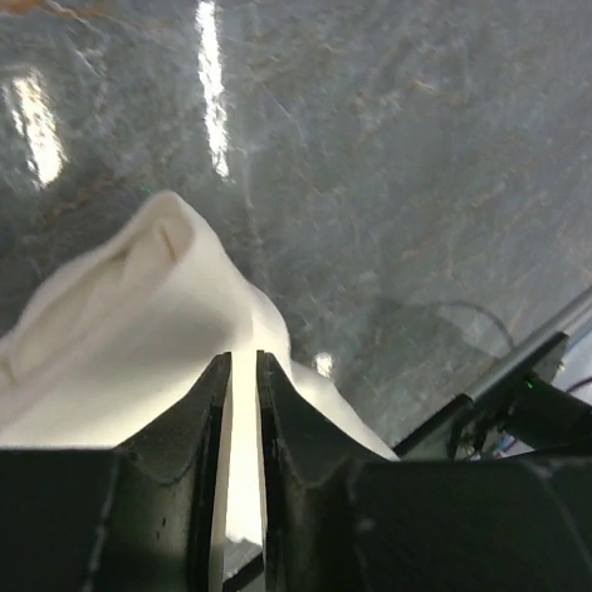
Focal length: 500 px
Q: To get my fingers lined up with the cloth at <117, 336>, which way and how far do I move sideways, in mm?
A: 34 millimeters to the left
